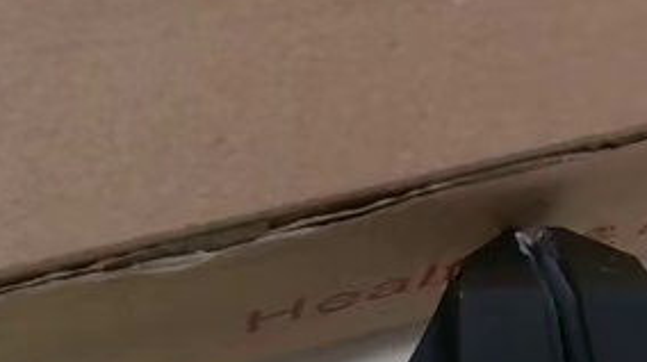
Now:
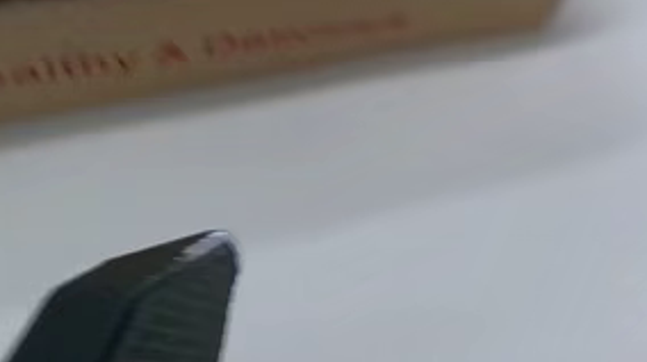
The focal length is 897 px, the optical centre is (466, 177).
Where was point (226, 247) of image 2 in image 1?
on the gripper
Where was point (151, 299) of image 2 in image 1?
on the gripper
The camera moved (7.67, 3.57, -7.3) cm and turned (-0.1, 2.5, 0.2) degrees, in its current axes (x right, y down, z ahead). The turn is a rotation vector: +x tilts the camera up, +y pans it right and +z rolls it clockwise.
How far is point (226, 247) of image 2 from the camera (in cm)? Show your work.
Same point in image 1: it moves with the camera, so can't triangulate
Depth ≈ 10.0 cm
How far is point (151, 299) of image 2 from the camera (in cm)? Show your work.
Same point in image 1: it moves with the camera, so can't triangulate
Depth ≈ 7.5 cm
